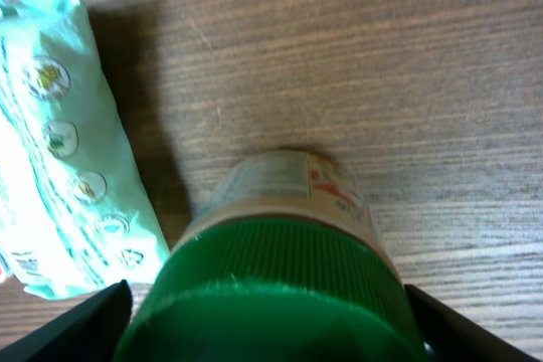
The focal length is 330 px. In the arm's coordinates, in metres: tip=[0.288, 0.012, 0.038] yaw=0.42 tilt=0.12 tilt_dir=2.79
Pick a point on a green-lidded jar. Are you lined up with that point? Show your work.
Green-lidded jar: pixel (279, 287)
Going straight down, the gripper lands at: (273, 221)
Error right in the image ≈ 0.005 m
Error up in the image ≈ 0.028 m, after correcting for the viewing angle (in raw pixels, the point is below the landing spot)
Image right, in the arm's axes = (cos(yaw), sin(yaw)) = (cos(0.42), sin(0.42)) = (0.913, 0.408)
Image up, in the arm's axes = (-sin(yaw), cos(yaw)) = (-0.408, 0.913)
Move = error right × image right + error up × image up = 0.005 × (0.913, 0.408) + 0.028 × (-0.408, 0.913) = (-0.007, 0.028) m
New position = tip + move = (0.288, 0.012) + (-0.007, 0.028) = (0.281, 0.040) m
Length of the move = √((-0.007)² + 0.028²) = 0.029 m
Lined up (within 0.02 m)? 0.029 ≥ 0.02, so no
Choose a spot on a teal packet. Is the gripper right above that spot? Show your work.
Teal packet: pixel (39, 160)
Going straight down, the gripper lands at: (273, 221)
Error right in the image ≈ -0.077 m
Error up in the image ≈ 0.034 m
Image right, in the arm's axes = (cos(yaw), sin(yaw)) = (cos(0.42), sin(0.42)) = (0.913, 0.408)
Image up, in the arm's axes = (-sin(yaw), cos(yaw)) = (-0.408, 0.913)
Move = error right × image right + error up × image up = -0.077 × (0.913, 0.408) + 0.034 × (-0.408, 0.913) = (-0.084, 0.000) m
New position = tip + move = (0.288, 0.012) + (-0.084, 0.000) = (0.204, 0.012) m
Length of the move = √((-0.084)² + 0.000²) = 0.084 m
Lined up (within 0.02 m)? 0.084 ≥ 0.02, so no
